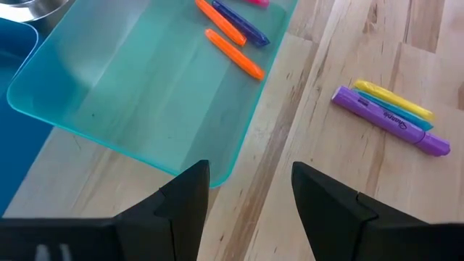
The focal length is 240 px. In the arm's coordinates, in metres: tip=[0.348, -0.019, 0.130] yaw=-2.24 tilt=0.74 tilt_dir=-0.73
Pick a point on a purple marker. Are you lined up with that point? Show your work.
Purple marker: pixel (433, 145)
Where the gripper would land if lowered straight down: (237, 202)
Error right in the image: about 0.191 m
Error up in the image: about 0.052 m
Image right, in the arm's axes = (cos(yaw), sin(yaw)) = (cos(-2.24), sin(-2.24)) = (-0.620, -0.784)
Image up, in the arm's axes = (-sin(yaw), cos(yaw)) = (0.784, -0.620)
Move = error right * image right + error up * image up = 0.191 * (-0.620, -0.784) + 0.052 * (0.784, -0.620) = (-0.078, -0.182) m
Goal = tip + move = (0.348, -0.019) + (-0.078, -0.182) = (0.270, -0.201) m
Distance to move = sqrt((-0.078)^2 + (-0.182)^2) = 0.198 m
Lined up (within 0.02 m)? 0.198 >= 0.02, so no
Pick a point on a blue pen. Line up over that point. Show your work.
Blue pen: pixel (396, 109)
Where the gripper would land if lowered straight down: (237, 202)
Error right in the image: about 0.167 m
Error up in the image: about 0.092 m
Image right, in the arm's axes = (cos(yaw), sin(yaw)) = (cos(-2.24), sin(-2.24)) = (-0.620, -0.784)
Image up, in the arm's axes = (-sin(yaw), cos(yaw)) = (0.784, -0.620)
Move = error right * image right + error up * image up = 0.167 * (-0.620, -0.784) + 0.092 * (0.784, -0.620) = (-0.031, -0.188) m
Goal = tip + move = (0.348, -0.019) + (-0.031, -0.188) = (0.317, -0.207) m
Distance to move = sqrt((-0.031)^2 + (-0.188)^2) = 0.191 m
Lined up before moving (within 0.02 m)? 0.191 >= 0.02, so no
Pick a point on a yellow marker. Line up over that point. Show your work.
Yellow marker: pixel (366, 86)
Where the gripper would land if lowered straight down: (237, 202)
Error right in the image: about 0.138 m
Error up in the image: about 0.118 m
Image right, in the arm's axes = (cos(yaw), sin(yaw)) = (cos(-2.24), sin(-2.24)) = (-0.620, -0.784)
Image up, in the arm's axes = (-sin(yaw), cos(yaw)) = (0.784, -0.620)
Move = error right * image right + error up * image up = 0.138 * (-0.620, -0.784) + 0.118 * (0.784, -0.620) = (0.007, -0.181) m
Goal = tip + move = (0.348, -0.019) + (0.007, -0.181) = (0.355, -0.200) m
Distance to move = sqrt(0.007^2 + (-0.181)^2) = 0.181 m
Lined up before moving (within 0.02 m)? 0.181 >= 0.02, so no
